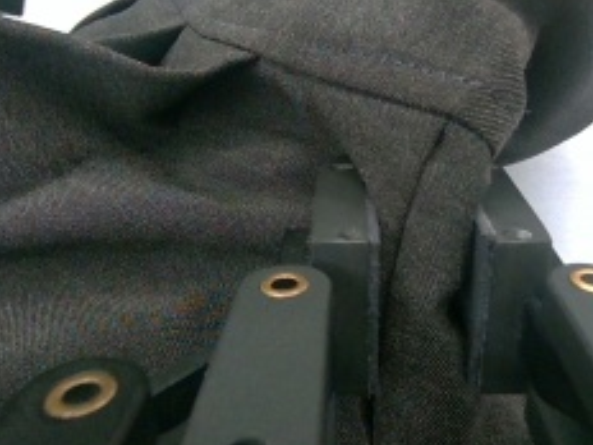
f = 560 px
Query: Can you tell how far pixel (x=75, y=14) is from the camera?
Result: About 35.5 cm.
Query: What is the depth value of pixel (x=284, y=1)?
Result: About 12.8 cm.
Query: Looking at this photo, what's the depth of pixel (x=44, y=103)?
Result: About 14.6 cm.
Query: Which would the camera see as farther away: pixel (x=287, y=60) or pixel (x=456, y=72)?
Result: Pixel (x=287, y=60).
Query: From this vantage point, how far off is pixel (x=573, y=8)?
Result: About 10.3 cm.
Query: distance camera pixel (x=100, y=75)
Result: About 13.8 cm.
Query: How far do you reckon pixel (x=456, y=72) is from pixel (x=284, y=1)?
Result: About 5.2 cm.
